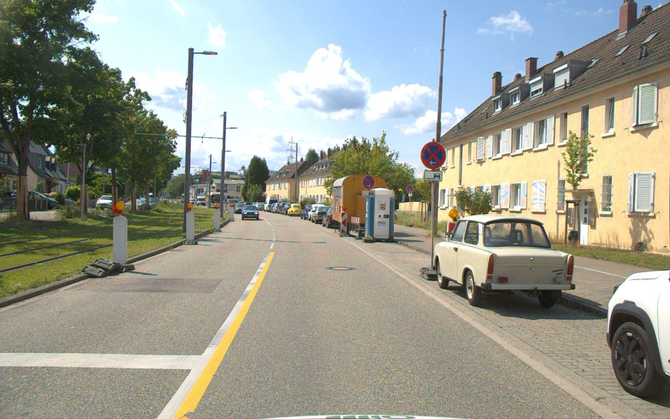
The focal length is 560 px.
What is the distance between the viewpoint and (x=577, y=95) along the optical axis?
78.8 feet

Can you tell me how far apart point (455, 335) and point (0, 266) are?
37.8ft

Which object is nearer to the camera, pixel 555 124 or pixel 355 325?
pixel 355 325

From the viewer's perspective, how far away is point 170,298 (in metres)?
9.28

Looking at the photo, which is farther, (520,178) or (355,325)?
(520,178)

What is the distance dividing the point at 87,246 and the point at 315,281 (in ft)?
37.3

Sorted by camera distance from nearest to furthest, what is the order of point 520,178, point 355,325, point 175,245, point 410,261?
point 355,325 < point 410,261 < point 175,245 < point 520,178

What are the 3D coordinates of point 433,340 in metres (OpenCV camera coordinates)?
(1.10, 1.51, 6.62)

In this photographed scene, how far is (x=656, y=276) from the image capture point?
471 cm

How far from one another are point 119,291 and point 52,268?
13.6 ft

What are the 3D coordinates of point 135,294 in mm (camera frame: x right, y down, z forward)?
(-3505, 1439, 9624)

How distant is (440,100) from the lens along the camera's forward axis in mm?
28397

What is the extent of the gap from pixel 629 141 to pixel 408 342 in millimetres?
17619

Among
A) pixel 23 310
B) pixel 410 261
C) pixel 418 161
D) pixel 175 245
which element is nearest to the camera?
pixel 23 310

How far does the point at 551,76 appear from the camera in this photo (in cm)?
2963

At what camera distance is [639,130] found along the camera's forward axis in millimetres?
20118

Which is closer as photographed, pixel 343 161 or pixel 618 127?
pixel 618 127

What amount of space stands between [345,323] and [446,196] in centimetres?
3588

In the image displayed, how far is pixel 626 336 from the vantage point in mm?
4922

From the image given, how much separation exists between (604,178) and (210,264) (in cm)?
1598

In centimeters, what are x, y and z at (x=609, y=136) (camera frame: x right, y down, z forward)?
(1048, -259, 2197)

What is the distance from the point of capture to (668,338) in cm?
434

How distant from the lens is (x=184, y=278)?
1185 cm
